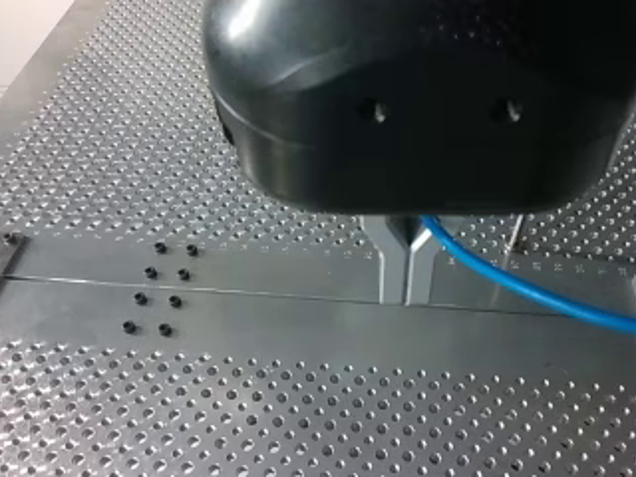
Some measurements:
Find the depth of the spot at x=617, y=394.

47 cm

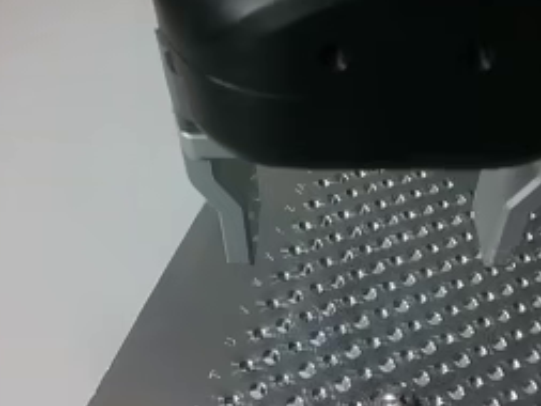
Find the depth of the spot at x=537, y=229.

43 cm

